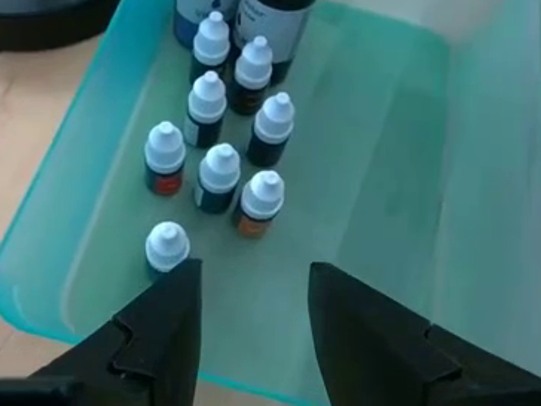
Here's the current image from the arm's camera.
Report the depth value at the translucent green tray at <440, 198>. 26.6cm
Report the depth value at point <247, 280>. 22.7cm
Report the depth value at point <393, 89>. 29.1cm
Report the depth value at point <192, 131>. 23.7cm
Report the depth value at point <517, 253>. 26.2cm
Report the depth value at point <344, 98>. 28.1cm
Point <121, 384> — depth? 5.5cm
